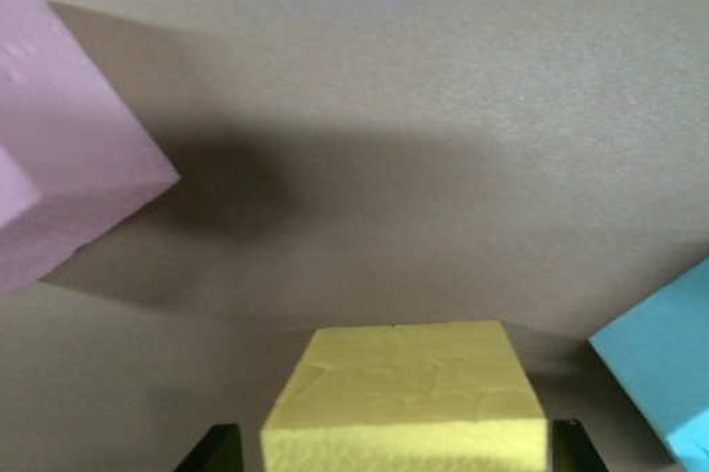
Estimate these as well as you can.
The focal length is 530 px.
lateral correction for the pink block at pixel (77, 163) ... left
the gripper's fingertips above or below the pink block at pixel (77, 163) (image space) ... below
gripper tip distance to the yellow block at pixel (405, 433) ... 58 mm
